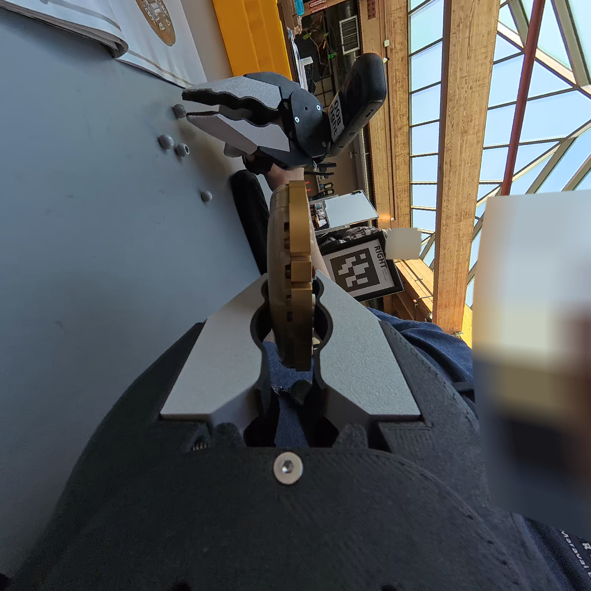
### Is the point at <166, 9> nearer to the camera than the point at <319, 334>, or the other way round?
point at <319, 334>

### does the point at <339, 233> sit closer to the lens than the point at <484, 127> does
Reply YES or NO.
YES

### How far apart, point to point, are the point at <322, 199> and the point at <567, 88> (cm)?
546

### How far is it from the point at <166, 9> over to the point at <339, 233> (cm)?
282

### Verify: the point at <272, 231> has smaller depth from the camera than the point at <567, 88>. Reply YES or NO.
YES

### What distance is the point at <322, 199> from the camera at (cm)?
367

### The point at <272, 231> and the point at <319, 334>: distance (cm)?
5

